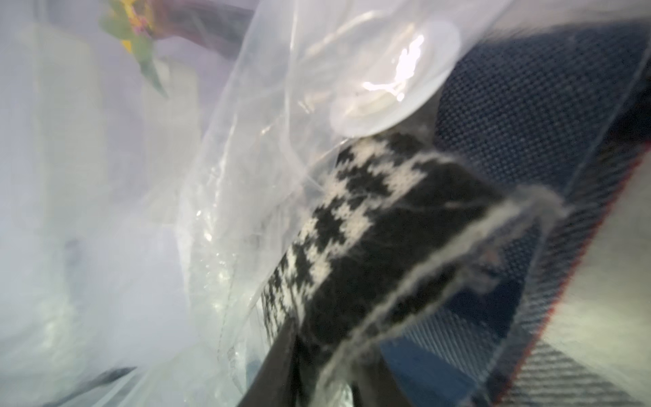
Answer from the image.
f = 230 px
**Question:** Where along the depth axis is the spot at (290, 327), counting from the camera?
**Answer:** The depth is 3.4 in.

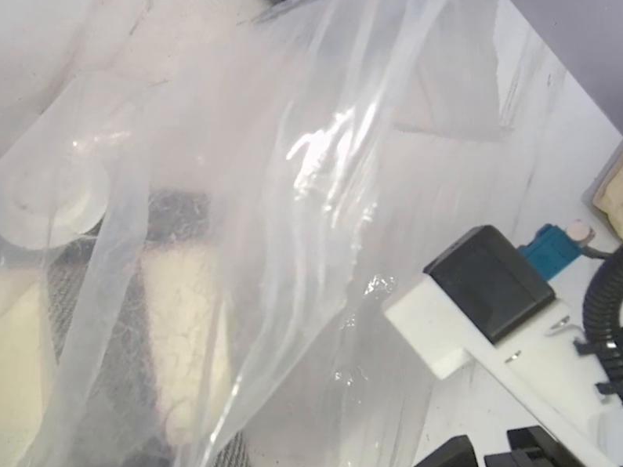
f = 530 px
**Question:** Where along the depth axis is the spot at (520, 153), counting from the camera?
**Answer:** The depth is 20.6 in.

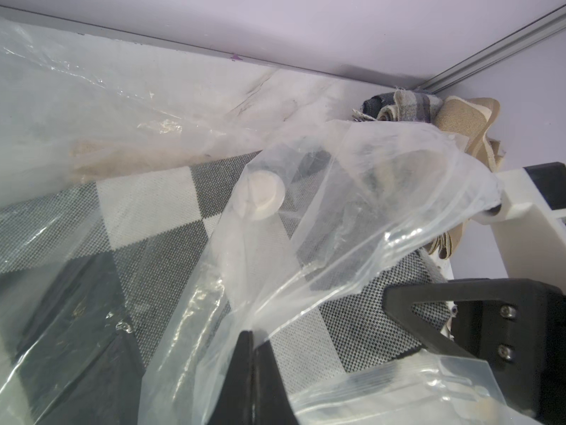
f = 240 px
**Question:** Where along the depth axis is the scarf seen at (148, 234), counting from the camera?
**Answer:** The depth is 8.6 in.

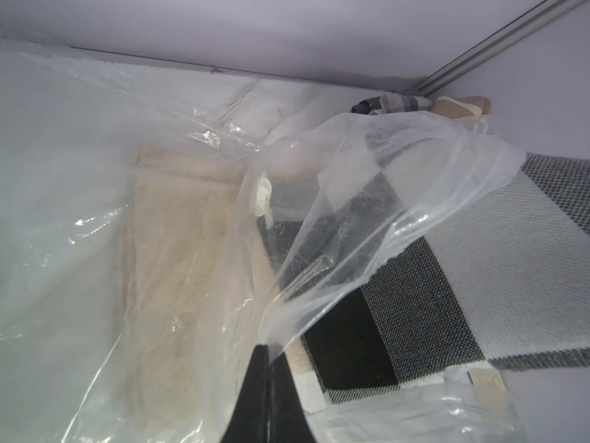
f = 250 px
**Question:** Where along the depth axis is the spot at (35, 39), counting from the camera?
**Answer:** The depth is 8.3 in.

